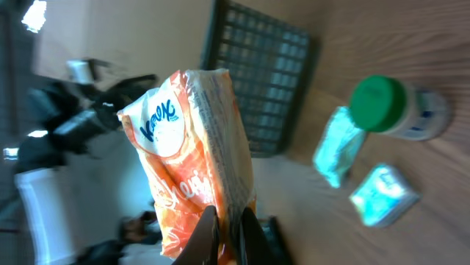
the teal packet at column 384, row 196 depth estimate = 30.6 cm
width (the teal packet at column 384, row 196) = 7.8 cm
